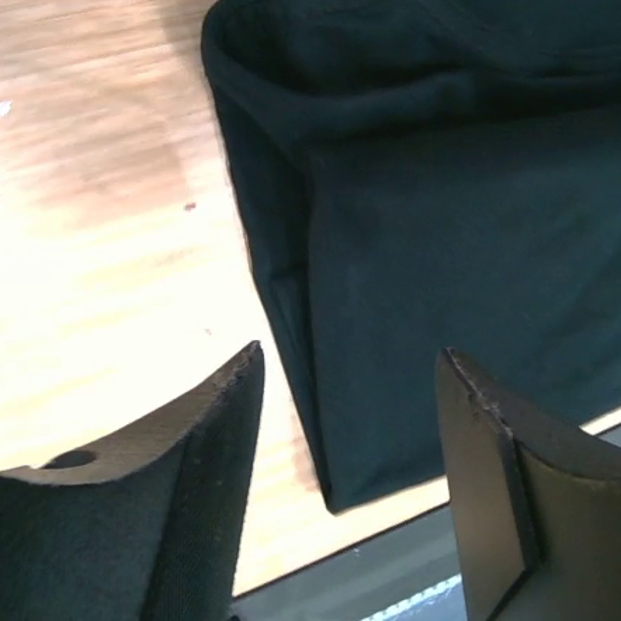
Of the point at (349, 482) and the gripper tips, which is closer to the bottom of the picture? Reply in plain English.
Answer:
The point at (349, 482) is nearer the bottom of the picture than the gripper tips.
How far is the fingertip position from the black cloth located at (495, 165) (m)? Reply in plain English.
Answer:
My estimate: 0.089 metres.
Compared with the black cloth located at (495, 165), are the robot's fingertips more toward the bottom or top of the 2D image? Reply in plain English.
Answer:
The robot's fingertips are nearer the bottom of the 2D image than the black cloth located at (495, 165).
